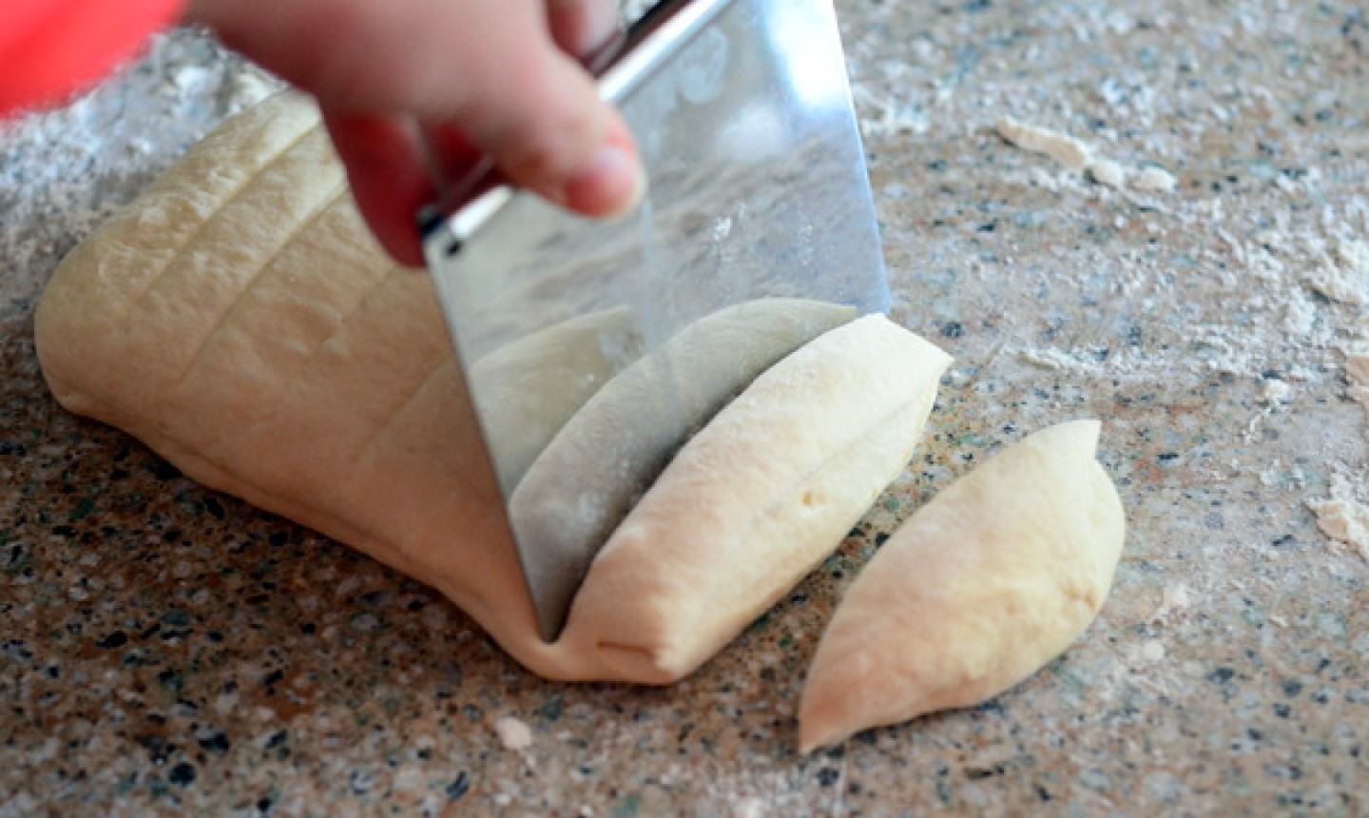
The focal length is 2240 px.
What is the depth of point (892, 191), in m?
0.75
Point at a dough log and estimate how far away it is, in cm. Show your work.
Pixel: (392, 417)
Opposite edges: (56, 273), (830, 547)
Size in pixels = sqrt((830 - 56)^2 + (547 - 273)^2) = 821 px
Actual size ≈ 22.6 cm
Distance from the camera = focal length * actual size / size in pixels = 2240 * 22.6 / 821 = 61.7 cm
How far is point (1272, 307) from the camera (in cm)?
69.5
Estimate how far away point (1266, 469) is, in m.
0.64
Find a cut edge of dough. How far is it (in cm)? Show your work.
Pixel: (840, 658)
Opposite edges: (800, 740), (1098, 436)
Size in pixels = sqrt((1098 - 800)^2 + (740 - 436)^2) = 426 px
Actual size ≈ 10.7 cm
Distance from the camera = focal length * actual size / size in pixels = 2240 * 10.7 / 426 = 56.3 cm
